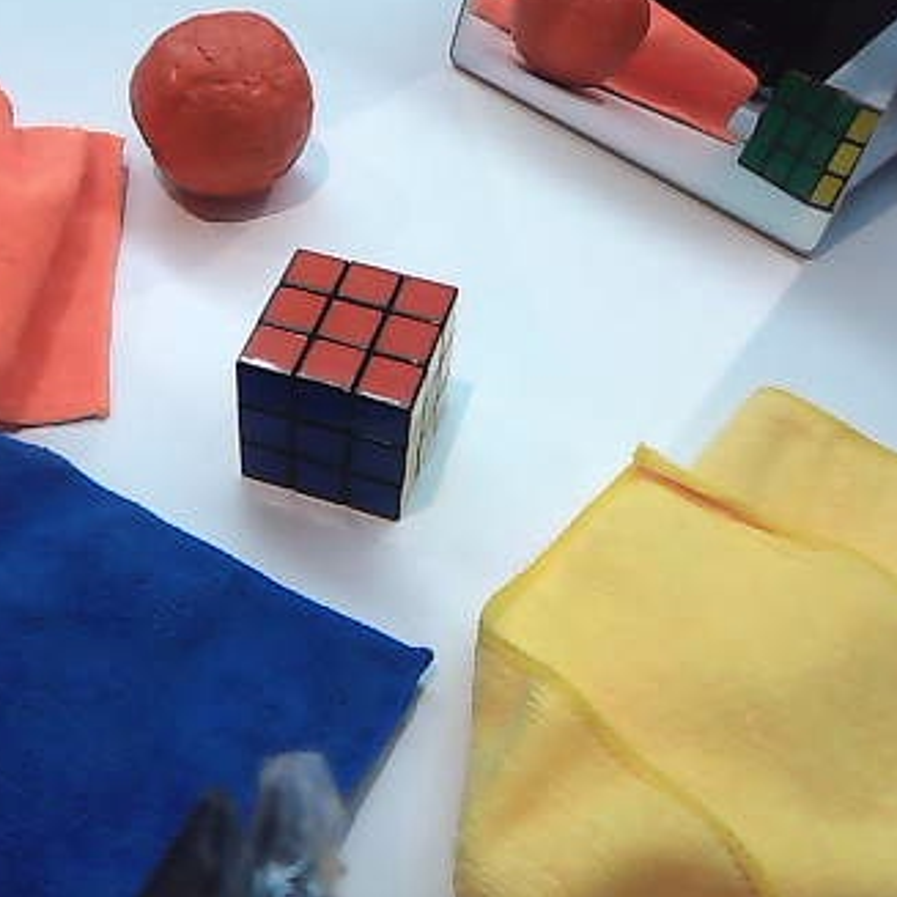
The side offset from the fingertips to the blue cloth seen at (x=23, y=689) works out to 8.7cm to the left.
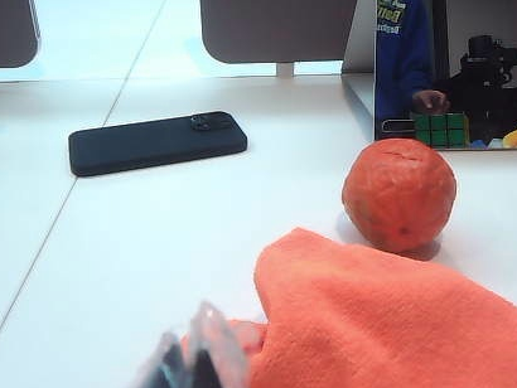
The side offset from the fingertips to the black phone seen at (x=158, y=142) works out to 7.2cm to the left.
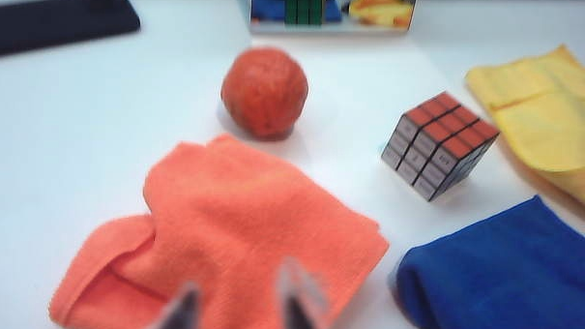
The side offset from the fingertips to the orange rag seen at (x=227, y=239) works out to 2.5cm to the left.
